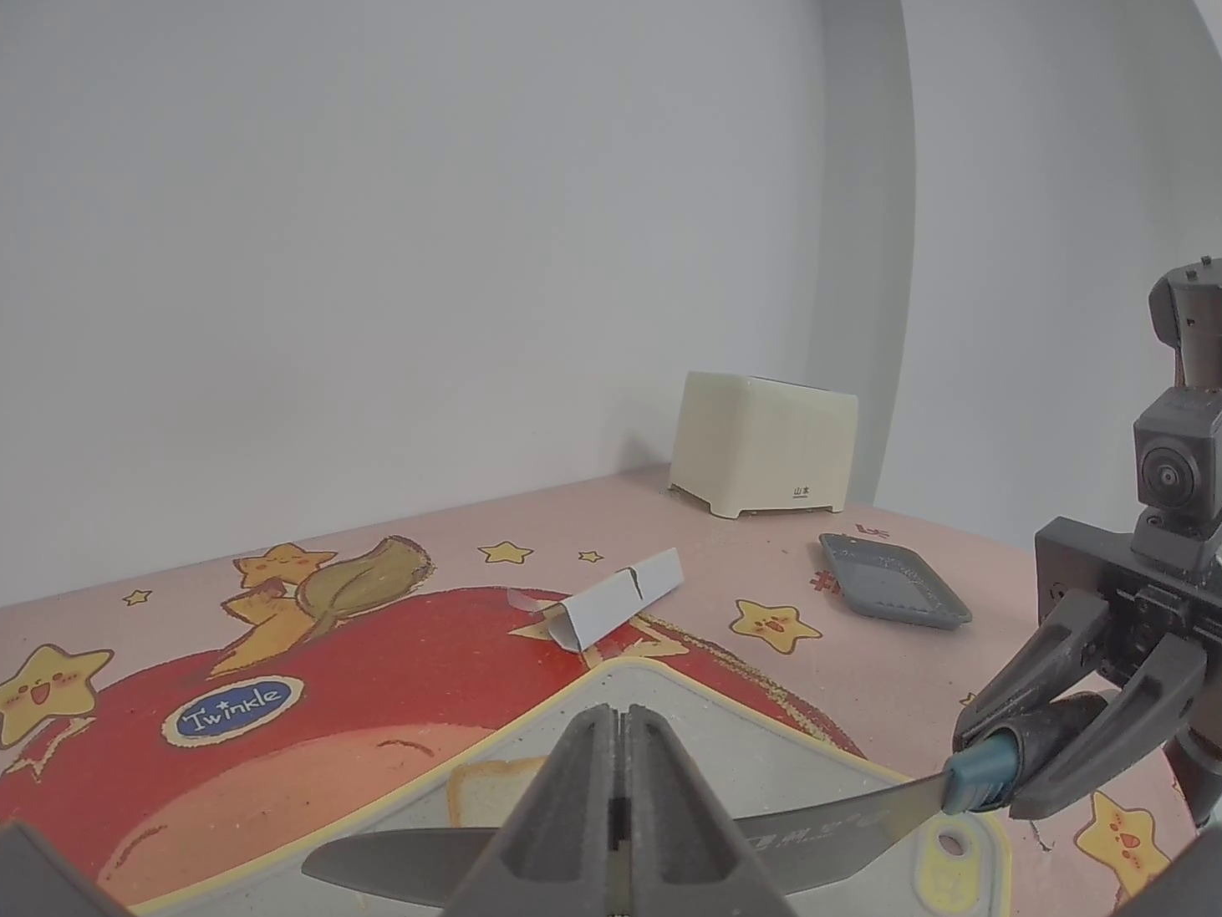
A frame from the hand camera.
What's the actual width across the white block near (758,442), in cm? Around 14.8 centimetres.
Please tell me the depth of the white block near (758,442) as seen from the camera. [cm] Around 47.0 centimetres.
